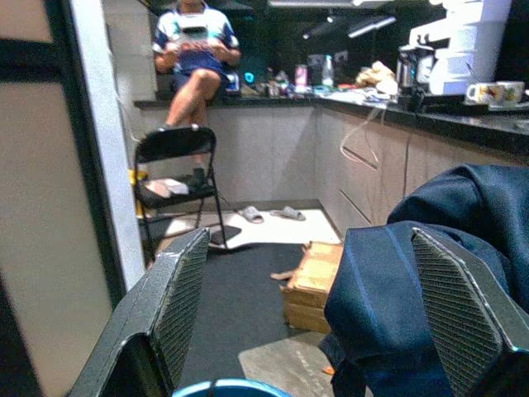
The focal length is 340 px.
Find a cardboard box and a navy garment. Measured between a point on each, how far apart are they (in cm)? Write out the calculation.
Cardboard box: pixel (306, 293), depth ≈ 122.7 cm
Navy garment: pixel (378, 347), depth ≈ 19.8 cm
Offset across the image ≈ 26.2 cm
Depth offset = 122.7 - 19.8 = 102.9 cm
Total distance = √(offset across the image² + depth offset²) = √(26.2² + 102.9²) = 106.2 cm
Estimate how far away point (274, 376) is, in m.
1.110
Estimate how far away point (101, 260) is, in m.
1.030
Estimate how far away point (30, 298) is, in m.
0.857
